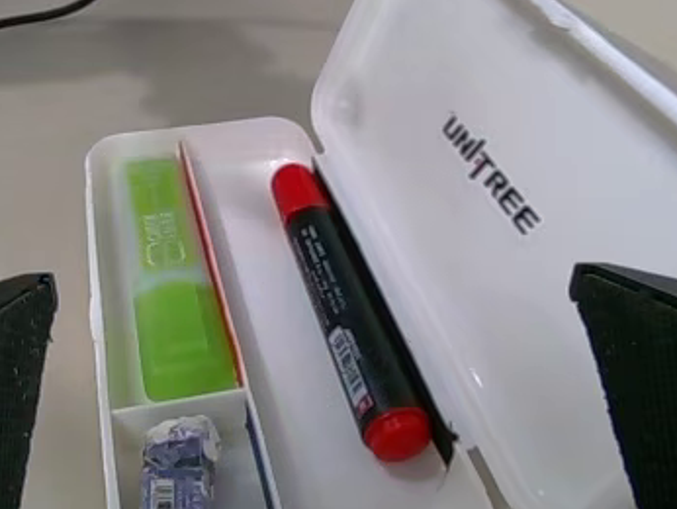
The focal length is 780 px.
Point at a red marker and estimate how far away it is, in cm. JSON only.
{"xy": [347, 316], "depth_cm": 22.3}
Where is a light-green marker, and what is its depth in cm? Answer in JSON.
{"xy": [169, 273], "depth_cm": 23.9}
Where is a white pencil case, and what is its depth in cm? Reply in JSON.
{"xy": [497, 200], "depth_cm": 20.6}
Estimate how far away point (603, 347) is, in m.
0.09
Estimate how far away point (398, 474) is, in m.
0.21
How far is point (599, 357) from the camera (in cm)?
9.6
